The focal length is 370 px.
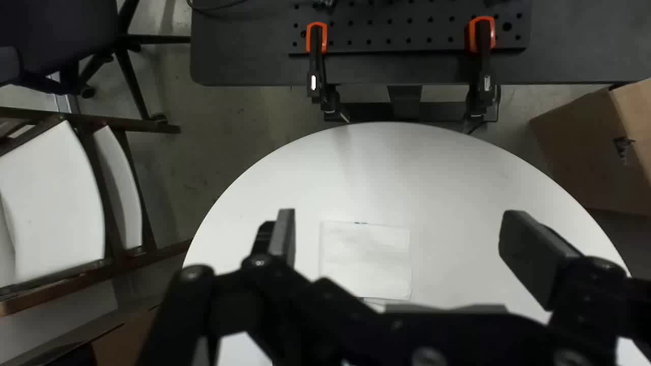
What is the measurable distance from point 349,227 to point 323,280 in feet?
2.095

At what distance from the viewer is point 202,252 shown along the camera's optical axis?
0.829 metres

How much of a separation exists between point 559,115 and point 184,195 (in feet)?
4.977

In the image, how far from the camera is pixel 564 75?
59.9cm

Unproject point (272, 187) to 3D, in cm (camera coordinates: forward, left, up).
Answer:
(77.5, 11.0, -0.9)

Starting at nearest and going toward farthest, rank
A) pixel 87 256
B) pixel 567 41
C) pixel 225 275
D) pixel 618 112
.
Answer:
pixel 225 275 < pixel 567 41 < pixel 618 112 < pixel 87 256

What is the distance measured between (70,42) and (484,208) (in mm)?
1339

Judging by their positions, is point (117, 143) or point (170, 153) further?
point (170, 153)

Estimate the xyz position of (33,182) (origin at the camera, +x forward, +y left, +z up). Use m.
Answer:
(1.178, 0.920, 0.004)

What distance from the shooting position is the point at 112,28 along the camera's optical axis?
4.049 ft

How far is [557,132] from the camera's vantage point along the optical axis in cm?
122.3

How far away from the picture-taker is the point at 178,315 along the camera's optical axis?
0.092 meters

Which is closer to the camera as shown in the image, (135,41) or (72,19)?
(72,19)

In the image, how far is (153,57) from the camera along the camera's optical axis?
1.743 metres

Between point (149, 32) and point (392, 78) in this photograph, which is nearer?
point (392, 78)

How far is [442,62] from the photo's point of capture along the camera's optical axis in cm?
62.0

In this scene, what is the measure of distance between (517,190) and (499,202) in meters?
0.037

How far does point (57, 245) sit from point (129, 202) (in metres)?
0.237

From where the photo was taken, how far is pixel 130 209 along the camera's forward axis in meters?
1.249

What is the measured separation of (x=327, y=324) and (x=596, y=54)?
700mm

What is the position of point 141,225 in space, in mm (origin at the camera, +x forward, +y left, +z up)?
(1271, 628, -143)

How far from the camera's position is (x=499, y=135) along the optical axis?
1405mm

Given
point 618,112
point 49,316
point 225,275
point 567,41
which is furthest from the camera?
point 49,316
